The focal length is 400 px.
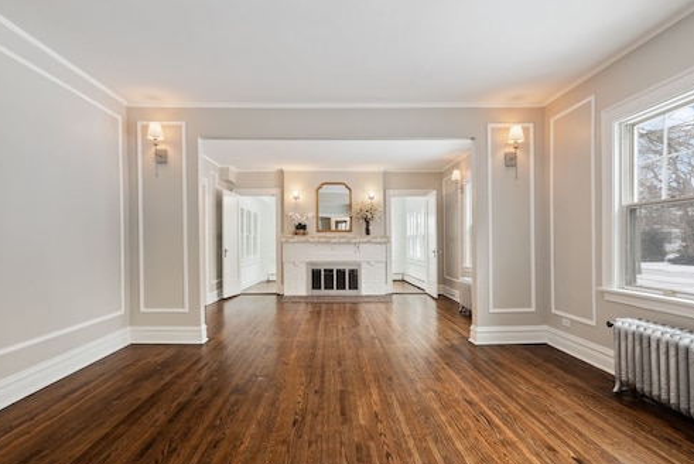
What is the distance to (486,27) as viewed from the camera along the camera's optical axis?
2861 mm

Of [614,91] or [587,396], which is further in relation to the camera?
[614,91]

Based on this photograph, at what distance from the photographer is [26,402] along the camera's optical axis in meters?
2.93

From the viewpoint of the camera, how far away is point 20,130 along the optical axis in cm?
305

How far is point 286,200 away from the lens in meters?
8.31

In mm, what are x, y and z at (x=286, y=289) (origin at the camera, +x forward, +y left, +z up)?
(7956, 1177, -1131)

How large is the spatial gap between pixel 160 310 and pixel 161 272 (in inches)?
16.4

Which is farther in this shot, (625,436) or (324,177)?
(324,177)

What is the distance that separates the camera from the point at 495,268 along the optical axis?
4.40 metres

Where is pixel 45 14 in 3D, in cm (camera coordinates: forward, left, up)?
(280, 198, 143)

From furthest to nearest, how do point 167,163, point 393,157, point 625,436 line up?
1. point 393,157
2. point 167,163
3. point 625,436

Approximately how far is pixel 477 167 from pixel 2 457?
4390 millimetres

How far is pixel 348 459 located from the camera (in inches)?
80.8

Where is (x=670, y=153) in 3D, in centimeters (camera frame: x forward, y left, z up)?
(286, -236, 57)

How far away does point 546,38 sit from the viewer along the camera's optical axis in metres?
3.02

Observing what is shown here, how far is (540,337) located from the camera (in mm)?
4326

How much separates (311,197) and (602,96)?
573 centimetres

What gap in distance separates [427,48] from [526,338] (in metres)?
3.15

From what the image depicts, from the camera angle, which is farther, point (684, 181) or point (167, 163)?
point (167, 163)

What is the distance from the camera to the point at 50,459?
84.3 inches

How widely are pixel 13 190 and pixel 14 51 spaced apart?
38.7 inches

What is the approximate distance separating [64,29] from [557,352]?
16.3 feet

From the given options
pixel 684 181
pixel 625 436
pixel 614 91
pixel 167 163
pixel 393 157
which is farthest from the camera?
pixel 393 157
